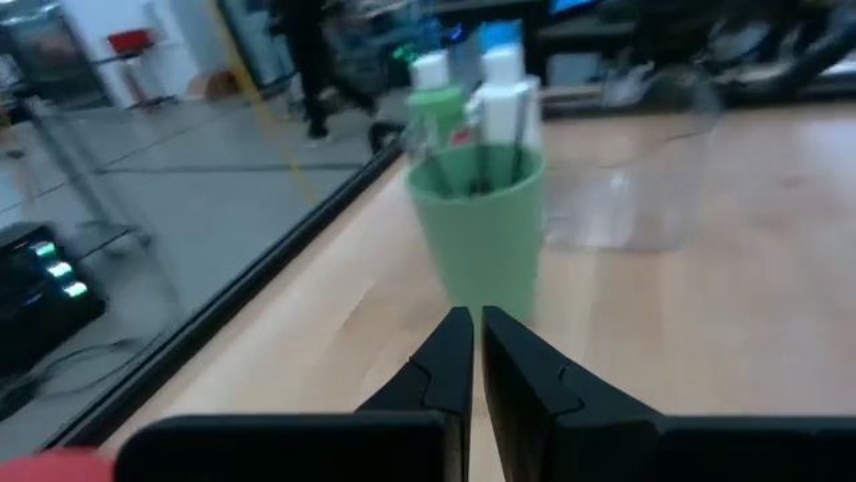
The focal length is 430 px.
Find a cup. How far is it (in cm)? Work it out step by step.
Position in the image: (483, 233)
Opposite edges: (424, 236), (542, 236)
Size in pixels = 542 - 424 = 118 px
Actual size ≈ 7.5 cm
Depth = focal length * actual size / size in pixels = 430 * 7.5 / 118 = 27.3 cm
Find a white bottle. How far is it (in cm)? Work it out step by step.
Position in the image: (506, 89)
Opposite edges: (472, 100), (539, 97)
Size in pixels = sqrt((539 - 472)^2 + (100 - 97)^2) = 67 px
Actual size ≈ 5.4 cm
Depth = focal length * actual size / size in pixels = 430 * 5.4 / 67 = 34.7 cm
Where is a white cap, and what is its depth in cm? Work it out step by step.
Position in the image: (430, 68)
Opposite edges: (411, 72), (448, 69)
Size in pixels = sqrt((448 - 411)^2 + (72 - 69)^2) = 37 px
Actual size ≈ 3.2 cm
Depth = focal length * actual size / size in pixels = 430 * 3.2 / 37 = 37.2 cm
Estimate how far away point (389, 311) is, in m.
0.360
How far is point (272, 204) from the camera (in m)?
2.792
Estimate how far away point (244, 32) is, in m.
4.784
